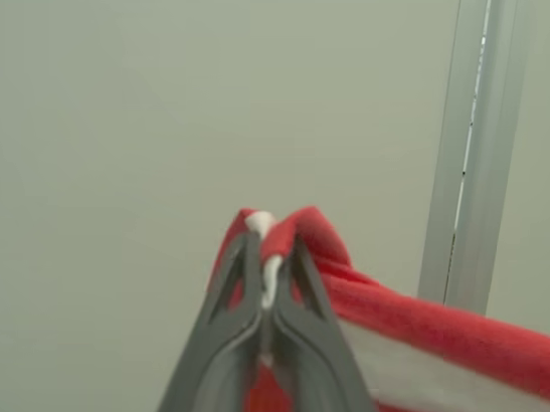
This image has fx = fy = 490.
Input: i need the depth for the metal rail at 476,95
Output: 480 millimetres.
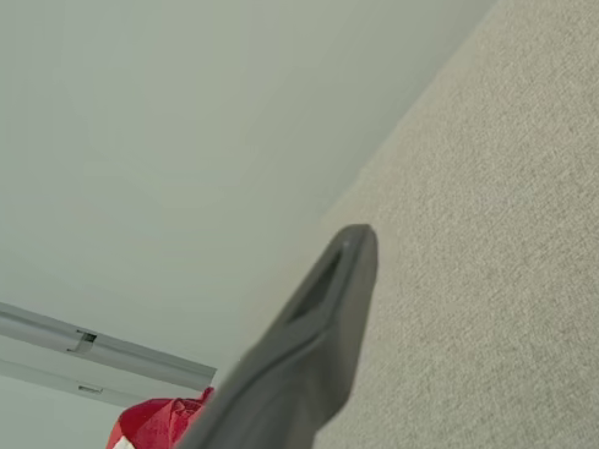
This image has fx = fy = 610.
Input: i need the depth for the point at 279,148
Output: 929 millimetres.
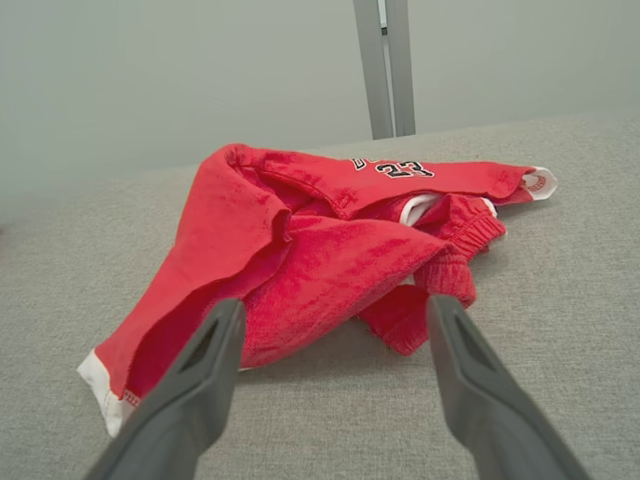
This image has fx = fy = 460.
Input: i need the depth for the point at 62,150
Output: 903 millimetres.
